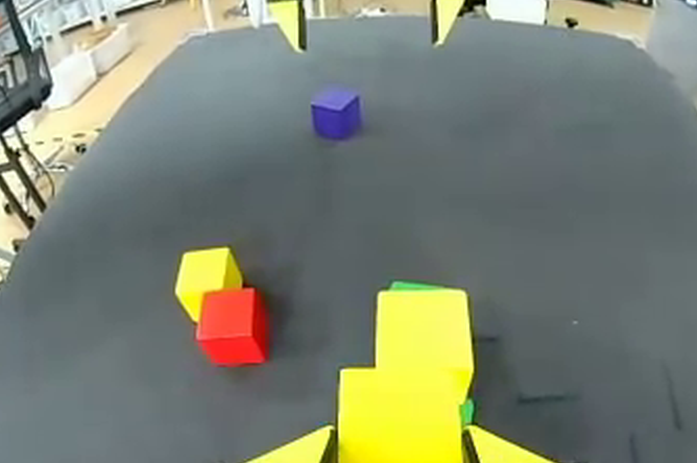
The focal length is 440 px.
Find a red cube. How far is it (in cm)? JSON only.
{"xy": [232, 320], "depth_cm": 20.8}
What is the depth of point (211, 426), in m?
0.201
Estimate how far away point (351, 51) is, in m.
0.463
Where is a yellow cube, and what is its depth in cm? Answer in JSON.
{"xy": [399, 432], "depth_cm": 10.1}
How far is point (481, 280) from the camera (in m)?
0.263
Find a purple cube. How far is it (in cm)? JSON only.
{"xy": [334, 105], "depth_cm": 33.3}
